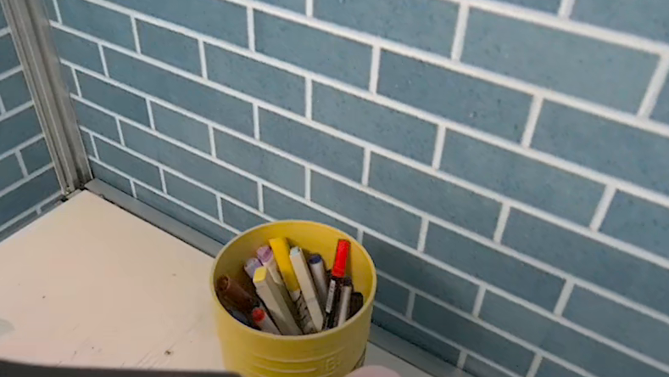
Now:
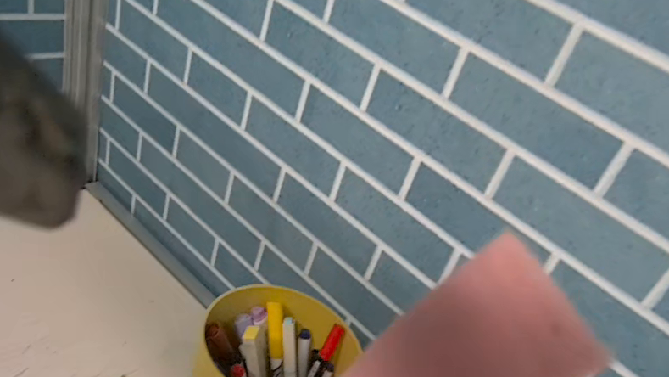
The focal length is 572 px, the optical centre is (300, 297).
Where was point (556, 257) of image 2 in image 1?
[539, 98]
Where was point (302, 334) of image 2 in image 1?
[312, 259]
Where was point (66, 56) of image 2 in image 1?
[24, 67]
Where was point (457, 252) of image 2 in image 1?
[442, 127]
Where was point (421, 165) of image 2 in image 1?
[382, 52]
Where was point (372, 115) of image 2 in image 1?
[320, 18]
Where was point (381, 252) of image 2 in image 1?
[370, 153]
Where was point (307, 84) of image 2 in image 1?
[249, 10]
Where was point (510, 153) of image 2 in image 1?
[464, 6]
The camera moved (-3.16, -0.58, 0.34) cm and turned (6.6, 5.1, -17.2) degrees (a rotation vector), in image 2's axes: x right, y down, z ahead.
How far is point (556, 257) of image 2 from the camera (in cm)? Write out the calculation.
Match in image 1: (539, 98)
Lens distortion: small, but non-square pixels can throw off triangulation
Depth by eye: about 40.5 cm
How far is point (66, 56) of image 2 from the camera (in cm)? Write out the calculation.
Match in image 1: (24, 67)
Lens distortion: small, but non-square pixels can throw off triangulation
Depth by eye: about 67.9 cm
